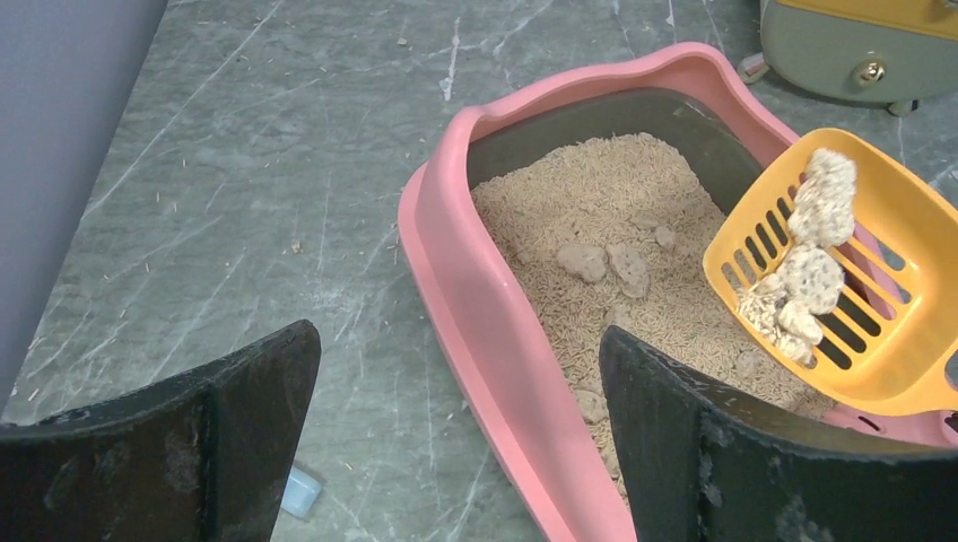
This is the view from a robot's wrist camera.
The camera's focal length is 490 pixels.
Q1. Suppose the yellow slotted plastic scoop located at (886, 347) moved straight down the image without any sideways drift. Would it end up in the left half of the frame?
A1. no

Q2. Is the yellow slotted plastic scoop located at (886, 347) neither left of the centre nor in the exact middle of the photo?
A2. yes

